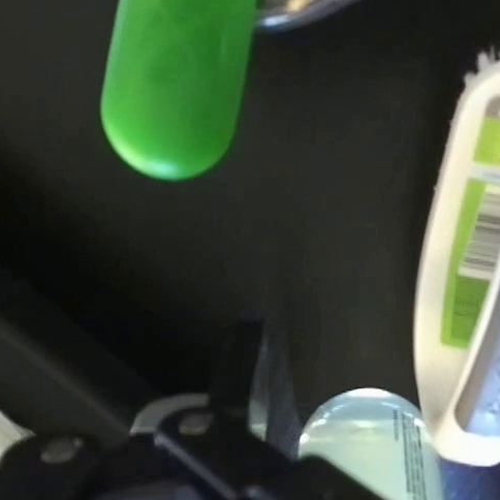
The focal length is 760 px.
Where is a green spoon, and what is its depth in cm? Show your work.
Pixel: (177, 59)
Edges: (116, 12), (250, 36)
Span in pixels = sqrt((250 - 116)^2 + (36 - 12)^2) = 136 px
Real span ≈ 2.1 cm
Depth = focal length * real span / span in pixels = 760 * 2.1 / 136 = 11.7 cm
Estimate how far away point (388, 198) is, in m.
0.223
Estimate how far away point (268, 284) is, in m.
0.240
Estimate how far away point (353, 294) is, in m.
0.241
